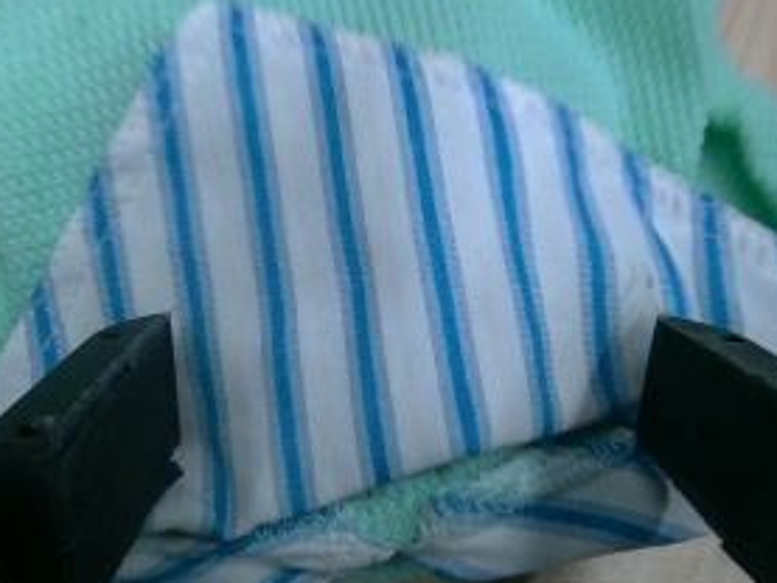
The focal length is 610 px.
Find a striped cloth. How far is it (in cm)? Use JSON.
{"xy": [410, 250], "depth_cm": 9.3}
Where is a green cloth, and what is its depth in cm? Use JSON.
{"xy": [26, 46], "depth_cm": 11.4}
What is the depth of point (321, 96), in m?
0.09
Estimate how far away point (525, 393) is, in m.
0.09
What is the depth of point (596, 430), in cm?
9.4
